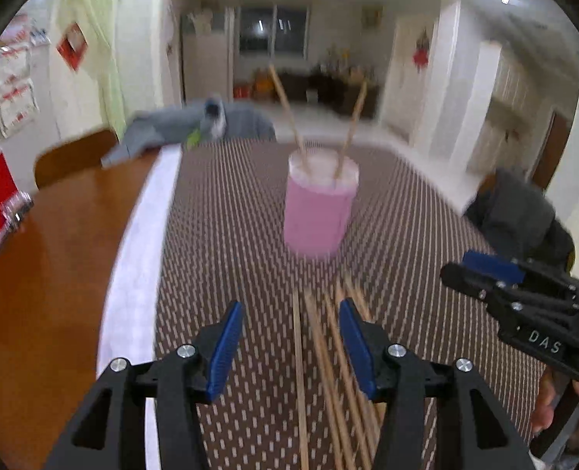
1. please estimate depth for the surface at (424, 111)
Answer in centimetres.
Around 244.4 cm.
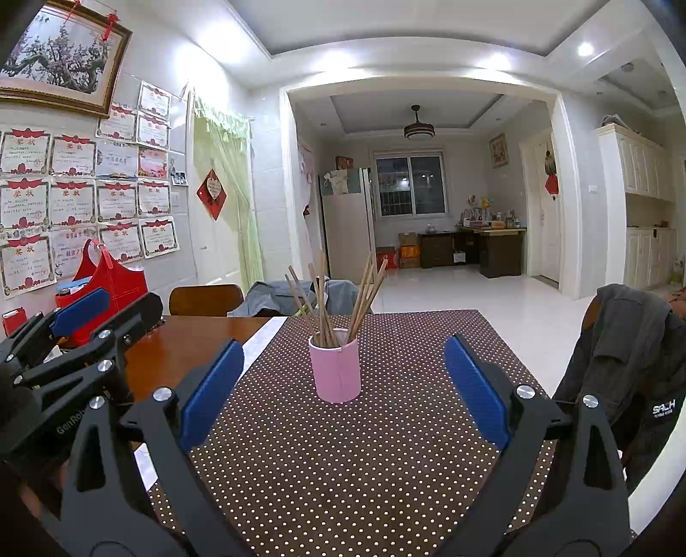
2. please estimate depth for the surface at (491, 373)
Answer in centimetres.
Around 8.0 cm.
